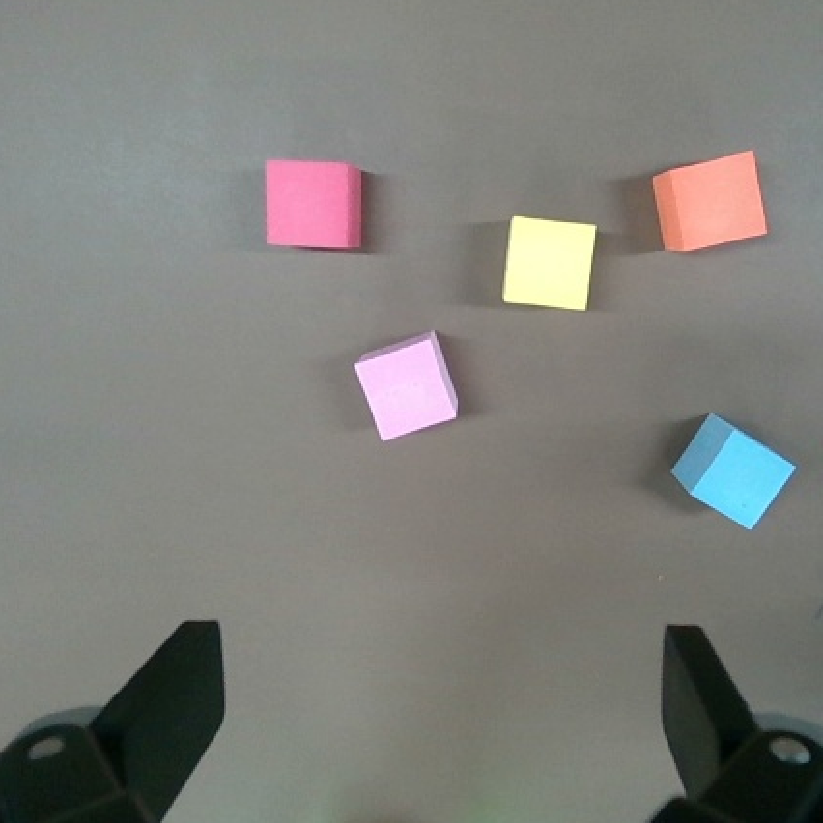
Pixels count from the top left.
### How far ahead along the tool axis is the pink block near [313, 194] from the TCP? Roughly is fine. Say it as you would aloud.
Thirty-nine centimetres.

### How much lateral travel brings the tool tip in line with the pink block near [313, 194]? Roughly is fine. Say it as you would aloud.
Twelve centimetres left.

### In the wrist camera, up or down from the end effector centerline, how far is the pink block near [313, 194]? Roughly is fine. Say it as you would aloud.
Seventeen centimetres up.

